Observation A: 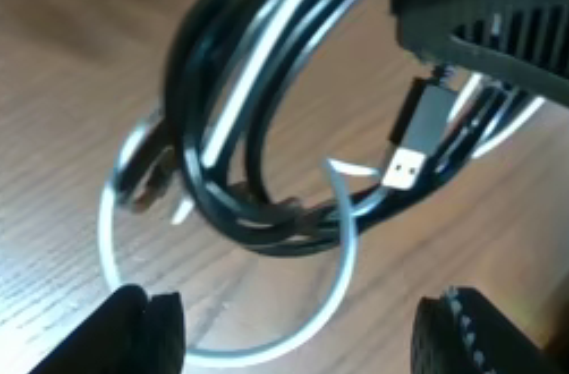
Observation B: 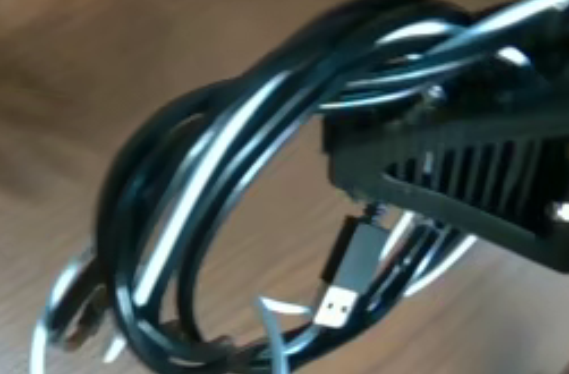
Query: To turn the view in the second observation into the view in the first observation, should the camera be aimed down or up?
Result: down
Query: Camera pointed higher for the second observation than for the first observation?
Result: yes
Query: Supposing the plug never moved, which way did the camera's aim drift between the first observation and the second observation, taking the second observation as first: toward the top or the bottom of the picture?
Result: the bottom
